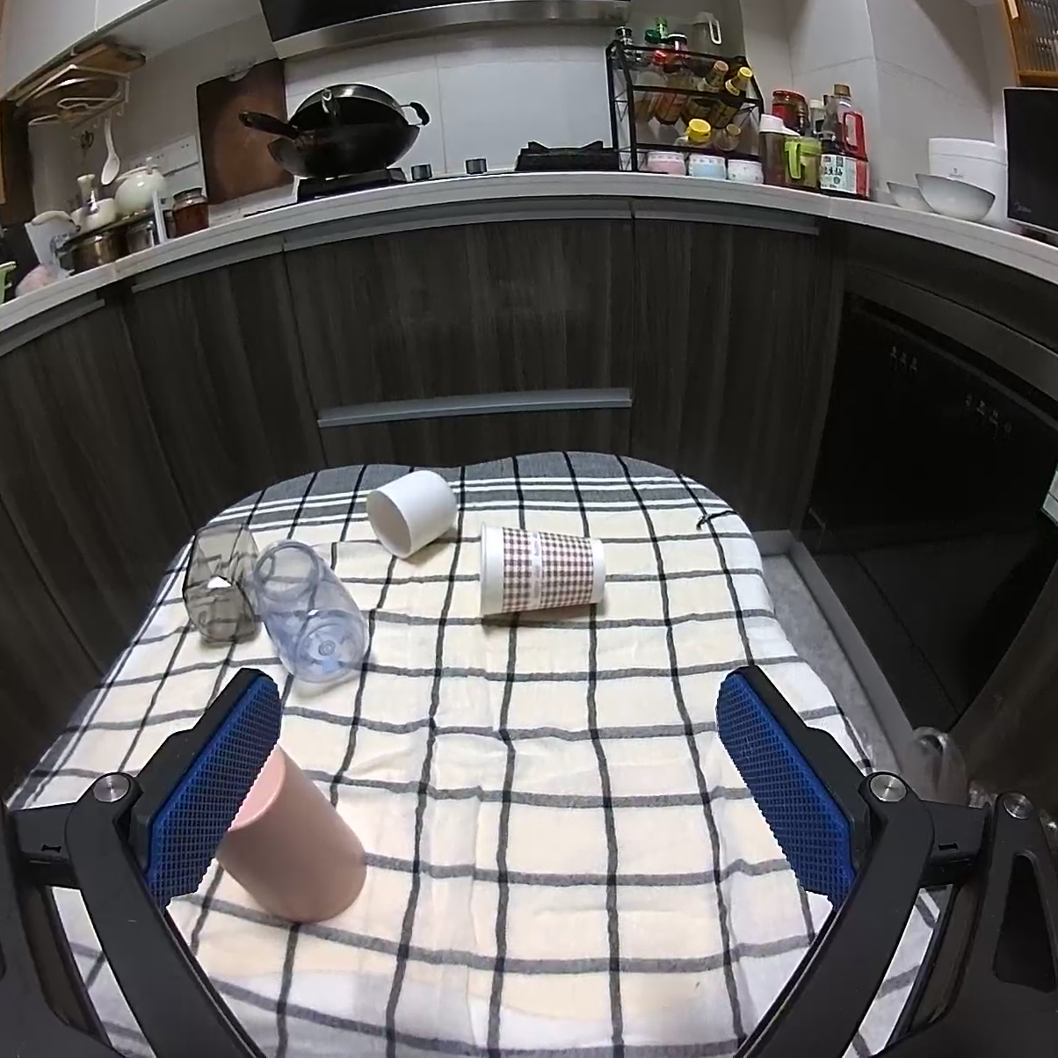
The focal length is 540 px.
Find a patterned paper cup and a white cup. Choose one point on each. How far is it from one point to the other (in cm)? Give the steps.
Patterned paper cup: pixel (526, 568), depth ≈ 39.4 cm
White cup: pixel (414, 508), depth ≈ 47.0 cm
Difference in the image plane ≈ 10.4 cm
Depth difference = 47.0 - 39.4 = 7.6 cm
Distance = sqrt(difference in the image plane^2 + depth difference^2) = sqrt(10.4^2 + 7.6^2) = 12.9 cm
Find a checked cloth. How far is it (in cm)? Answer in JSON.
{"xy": [580, 881], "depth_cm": 24.2}
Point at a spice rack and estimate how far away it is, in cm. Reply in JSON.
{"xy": [654, 96], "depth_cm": 93.7}
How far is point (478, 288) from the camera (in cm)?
84.9
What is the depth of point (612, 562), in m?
0.472
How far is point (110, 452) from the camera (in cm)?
83.4
